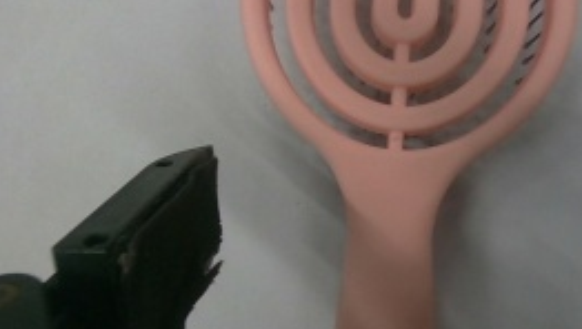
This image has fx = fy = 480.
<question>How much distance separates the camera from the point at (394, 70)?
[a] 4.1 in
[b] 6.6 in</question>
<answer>[a]</answer>
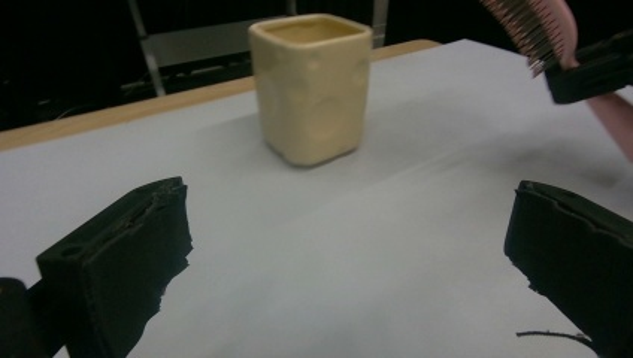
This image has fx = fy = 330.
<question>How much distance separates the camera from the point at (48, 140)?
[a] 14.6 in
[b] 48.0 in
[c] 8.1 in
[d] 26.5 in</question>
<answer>[a]</answer>
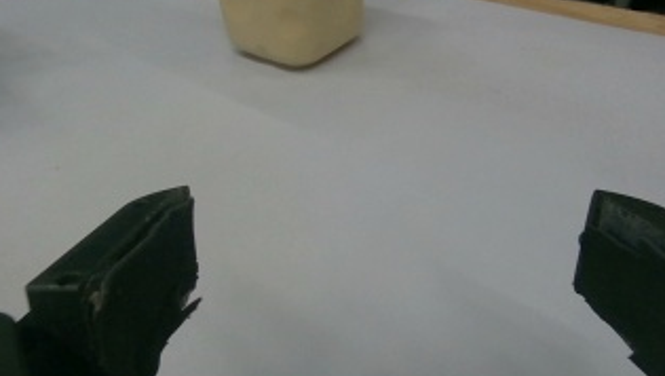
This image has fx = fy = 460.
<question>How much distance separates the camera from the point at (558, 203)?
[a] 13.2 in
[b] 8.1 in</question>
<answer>[b]</answer>
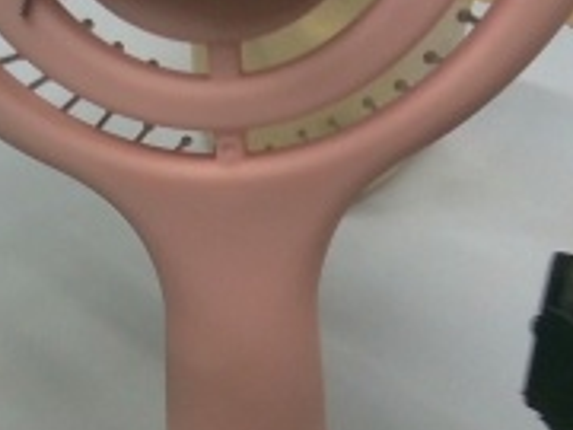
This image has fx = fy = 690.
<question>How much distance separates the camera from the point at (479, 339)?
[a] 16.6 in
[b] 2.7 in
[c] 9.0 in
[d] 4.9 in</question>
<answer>[c]</answer>
